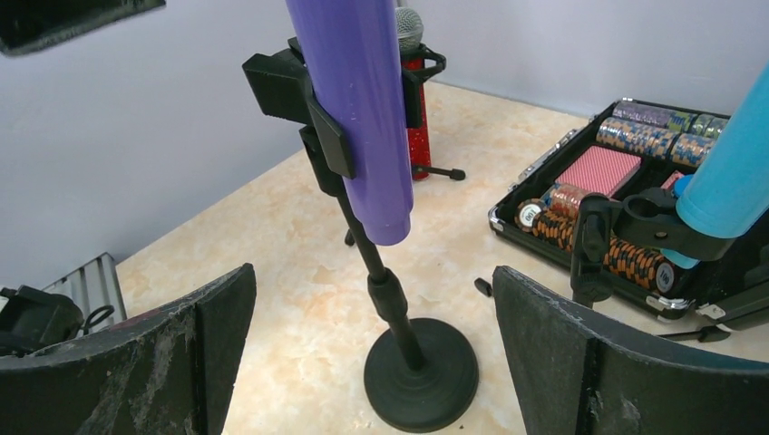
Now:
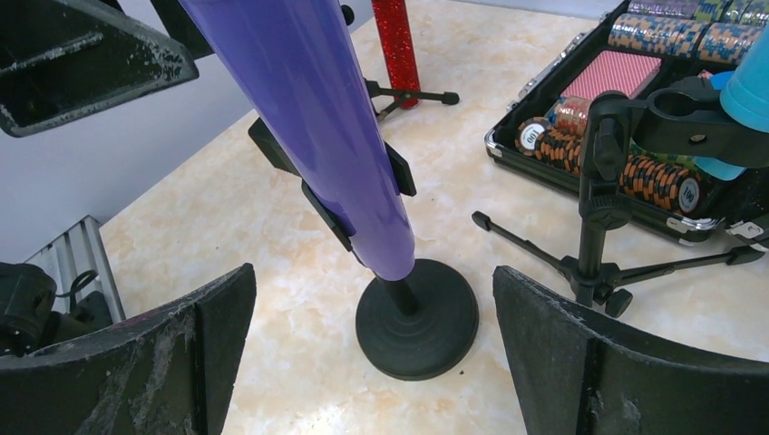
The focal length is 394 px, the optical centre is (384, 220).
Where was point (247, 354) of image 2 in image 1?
[254, 398]
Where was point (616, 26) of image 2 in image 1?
[602, 127]
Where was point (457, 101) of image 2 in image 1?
[463, 177]
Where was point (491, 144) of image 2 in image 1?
[494, 219]
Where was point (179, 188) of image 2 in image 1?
[198, 234]
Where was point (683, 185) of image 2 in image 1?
[659, 268]
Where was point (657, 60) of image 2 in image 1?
[638, 158]
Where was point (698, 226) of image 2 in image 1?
[673, 305]
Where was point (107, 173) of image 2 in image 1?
[131, 214]
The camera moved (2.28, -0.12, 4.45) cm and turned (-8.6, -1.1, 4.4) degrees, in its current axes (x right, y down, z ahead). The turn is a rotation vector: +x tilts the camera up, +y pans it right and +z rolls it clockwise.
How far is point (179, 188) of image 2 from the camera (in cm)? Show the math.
Match in image 1: (198, 234)
Lens distortion: small
Without the rotation = (198, 234) rotated by (8.6, 1.1, -4.4) degrees = (206, 189)
Disparity in x = 206 − 179 = 27 px
Pixels from centre = 206 − 384 = -178 px
Depth = (focal length × move right − pixels from centre × move ahead) / disparity = (394 × 2.28 − (-178) × 4.45) / 27 = (898.32 − (-792.1)) / 27 = 1690.42 / 27 = 62.6 cm
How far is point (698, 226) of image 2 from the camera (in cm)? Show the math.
Match in image 1: (673, 305)
Lens distortion: small
Without the rotation = (673, 305) rotated by (8.6, 1.1, -4.4) degrees = (683, 223)
Disparity in x = 683 − 698 = -15 px
Pixels from centre = 683 − 384 = 299 px
Depth = (focal length × move right − pixels from centre × move ahead) / disparity = (394 × 2.28 − 299 × 4.45) / (-15) = (898.32 − 1330.55) / (-15) = -432.23 / (-15) = 28.8 cm
